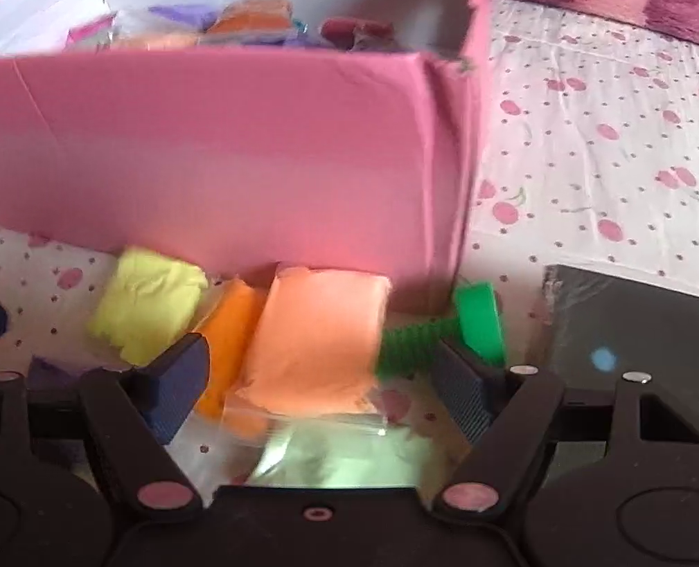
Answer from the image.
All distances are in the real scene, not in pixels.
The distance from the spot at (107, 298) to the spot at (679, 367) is 20.5 cm.
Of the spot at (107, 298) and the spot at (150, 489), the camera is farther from the spot at (107, 298).
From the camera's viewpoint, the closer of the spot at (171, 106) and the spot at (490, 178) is the spot at (171, 106).
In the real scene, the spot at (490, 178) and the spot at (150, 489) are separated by 20.9 cm, point to point.
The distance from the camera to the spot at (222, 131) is 14.0 cm.
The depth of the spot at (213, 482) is 15.4 cm.
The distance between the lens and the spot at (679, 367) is 13.5 cm.
